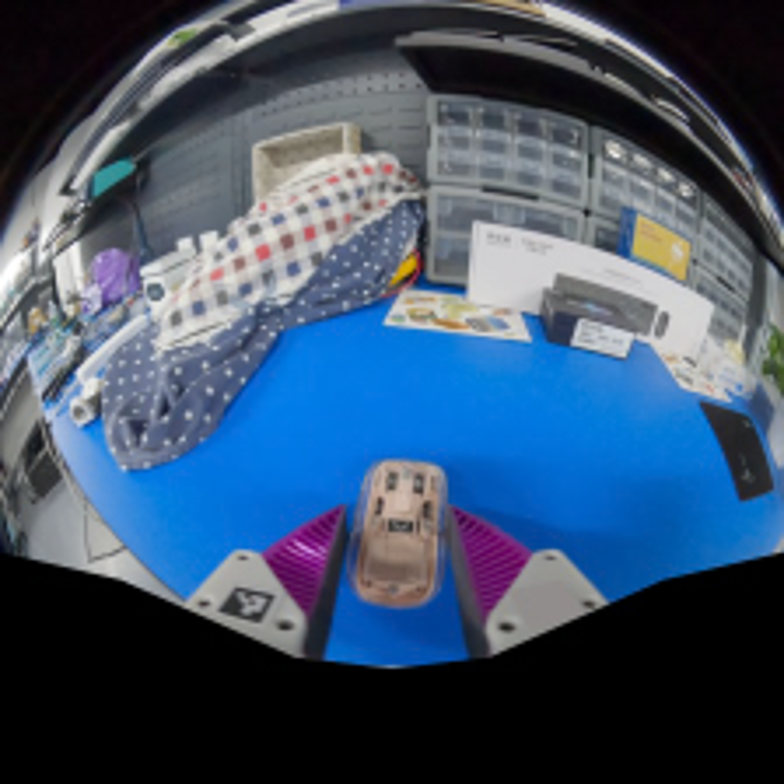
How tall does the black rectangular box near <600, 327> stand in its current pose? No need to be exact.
54 millimetres

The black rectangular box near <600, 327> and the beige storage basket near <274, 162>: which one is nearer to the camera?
the black rectangular box

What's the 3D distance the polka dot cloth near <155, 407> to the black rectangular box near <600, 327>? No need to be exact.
577 millimetres

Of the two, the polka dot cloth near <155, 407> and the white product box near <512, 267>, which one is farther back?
the white product box

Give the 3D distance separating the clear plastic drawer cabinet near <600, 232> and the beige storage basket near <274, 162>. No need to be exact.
757 millimetres

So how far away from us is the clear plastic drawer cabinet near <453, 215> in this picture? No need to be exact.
464 millimetres

